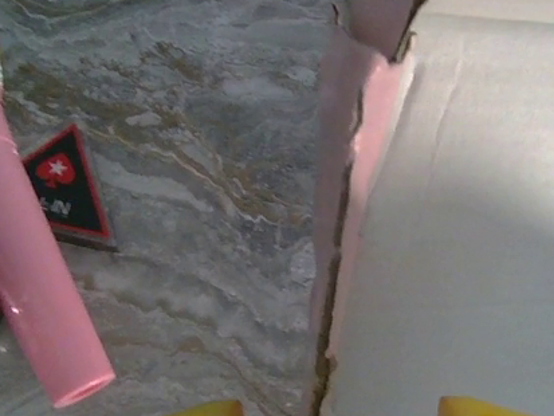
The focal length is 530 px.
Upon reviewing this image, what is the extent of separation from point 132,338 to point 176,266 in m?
0.04

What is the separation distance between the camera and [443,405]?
0.273ft

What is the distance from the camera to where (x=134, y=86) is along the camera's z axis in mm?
278

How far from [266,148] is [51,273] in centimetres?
12.5

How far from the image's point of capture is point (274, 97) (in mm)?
296

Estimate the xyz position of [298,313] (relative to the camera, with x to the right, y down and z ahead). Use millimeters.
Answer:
(10, 49, 246)

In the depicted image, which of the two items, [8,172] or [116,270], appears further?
[116,270]

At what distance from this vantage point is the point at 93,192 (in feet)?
0.79

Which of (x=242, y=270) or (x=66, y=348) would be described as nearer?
(x=66, y=348)

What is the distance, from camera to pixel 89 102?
26.9 cm

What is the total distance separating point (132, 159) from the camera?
10.27 inches

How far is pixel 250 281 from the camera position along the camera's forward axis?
247 millimetres

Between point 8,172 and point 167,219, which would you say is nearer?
point 8,172

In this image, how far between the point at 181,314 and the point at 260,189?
0.07 meters

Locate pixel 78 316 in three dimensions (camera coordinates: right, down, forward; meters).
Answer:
(-0.071, 0.039, 0.196)

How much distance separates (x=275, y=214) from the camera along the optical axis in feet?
0.87

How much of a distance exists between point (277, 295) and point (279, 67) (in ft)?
0.44

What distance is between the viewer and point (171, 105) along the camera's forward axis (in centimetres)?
27.9

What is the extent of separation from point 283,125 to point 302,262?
0.08 meters

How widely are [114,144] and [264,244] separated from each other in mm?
86

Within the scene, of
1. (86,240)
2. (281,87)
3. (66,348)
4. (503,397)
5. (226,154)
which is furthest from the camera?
(281,87)

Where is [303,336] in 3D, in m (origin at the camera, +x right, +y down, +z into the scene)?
(0.013, 0.059, 0.242)

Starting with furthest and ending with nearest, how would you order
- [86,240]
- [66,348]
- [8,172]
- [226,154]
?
[226,154], [86,240], [8,172], [66,348]
